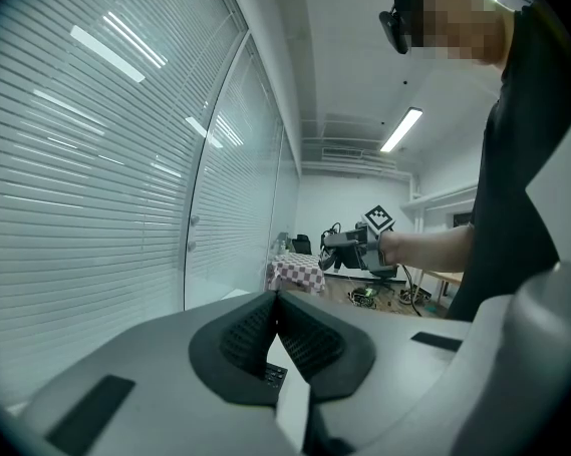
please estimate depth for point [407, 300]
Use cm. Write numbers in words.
Three hundred twenty-four centimetres.
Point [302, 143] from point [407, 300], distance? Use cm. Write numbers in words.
Five hundred eleven centimetres.
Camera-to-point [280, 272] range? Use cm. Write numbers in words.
Two hundred nine centimetres.
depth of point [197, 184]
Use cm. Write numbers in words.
Fifty-five centimetres.
